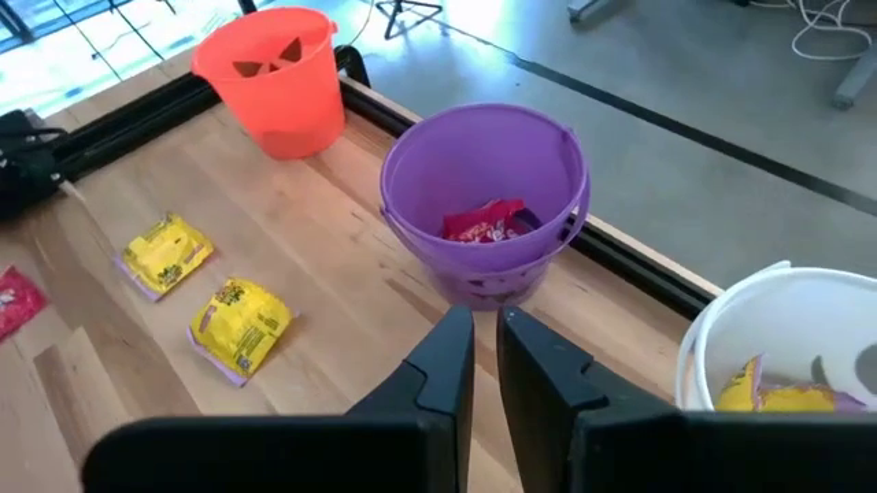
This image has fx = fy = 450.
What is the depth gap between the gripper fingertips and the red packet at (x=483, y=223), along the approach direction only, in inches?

11.1 in.

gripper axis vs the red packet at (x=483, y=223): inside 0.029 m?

No.

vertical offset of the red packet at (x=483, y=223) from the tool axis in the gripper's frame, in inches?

Down 2.5 in.

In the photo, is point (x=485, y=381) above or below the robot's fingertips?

Below.

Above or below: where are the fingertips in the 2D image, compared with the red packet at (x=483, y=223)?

Below.

